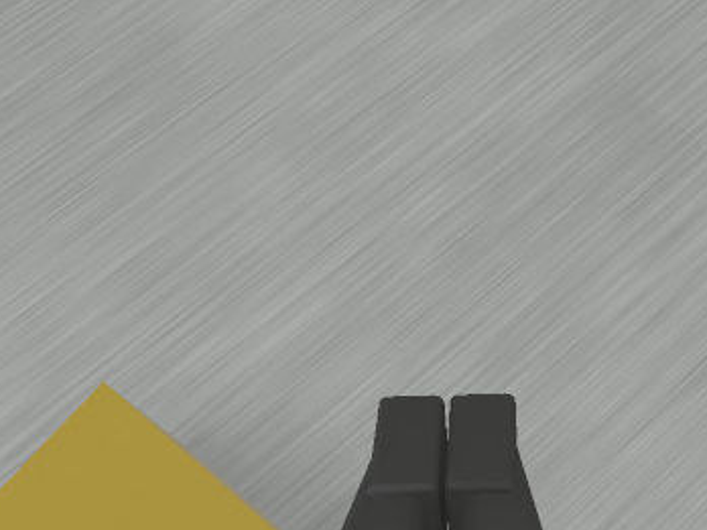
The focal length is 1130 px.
Prompt: Depth to the spot at x=236, y=287, please. [inches] Roughly is fine. Digits only.
Response: 12

Prompt: i need the depth for the spot at x=685, y=94
[inches] Roughly is fine. Digits only.
Response: 13

Prompt: how far is it the spot at x=399, y=183 to the spot at x=88, y=329
[inches] Roughly is fine. Digits only.
Response: 4

Prompt: How far is the spot at x=399, y=183 from me, looking through this camera in inches? Roughly is fine. Digits only.
Response: 13

Prompt: Distance of the spot at x=47, y=522 from camera < 20 inches? True or false?
Response: true

